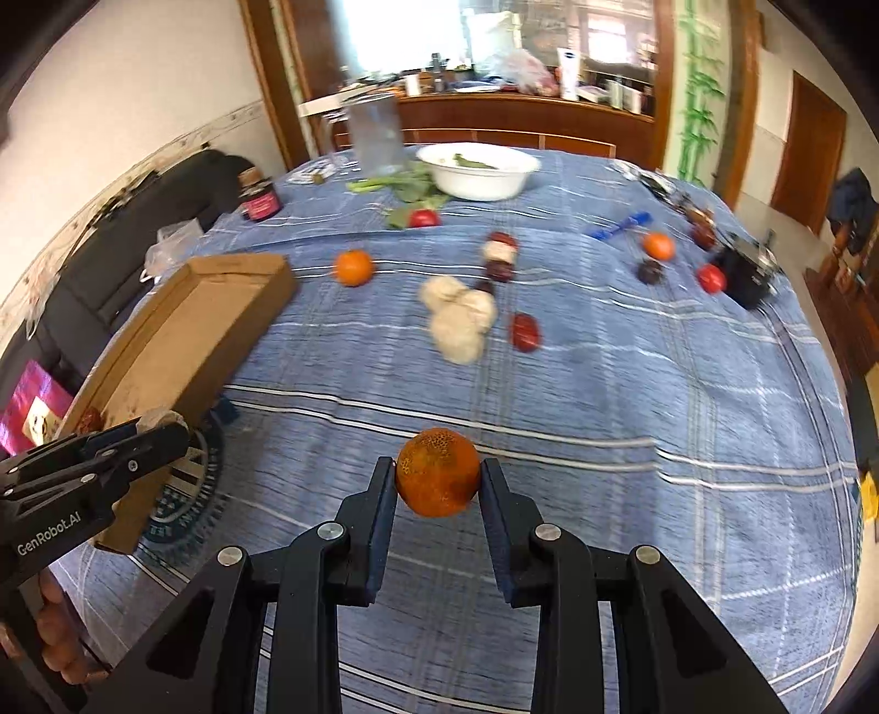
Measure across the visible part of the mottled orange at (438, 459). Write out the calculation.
Real size ≈ 3.1 cm
Endpoints: (438, 427), (438, 517)
Apparent size = 517 − 427 = 90 px
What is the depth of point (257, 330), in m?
0.265
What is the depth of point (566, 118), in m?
0.644
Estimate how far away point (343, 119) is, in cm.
37.1
